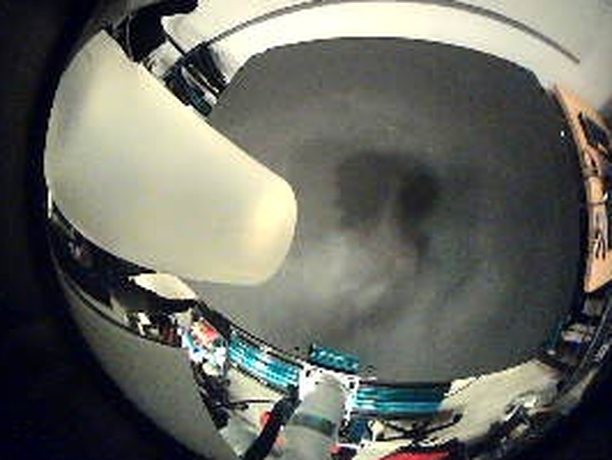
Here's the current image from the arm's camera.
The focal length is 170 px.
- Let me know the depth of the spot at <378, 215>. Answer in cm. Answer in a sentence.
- The depth of the spot at <378, 215> is 28.6 centimetres.
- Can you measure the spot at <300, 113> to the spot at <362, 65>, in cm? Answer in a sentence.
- The Euclidean distance from the spot at <300, 113> to the spot at <362, 65> measures 23.1 centimetres.
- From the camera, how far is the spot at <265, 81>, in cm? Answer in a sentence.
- The z-distance from the camera to the spot at <265, 81> is 44.7 centimetres.
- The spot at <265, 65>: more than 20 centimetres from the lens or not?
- yep
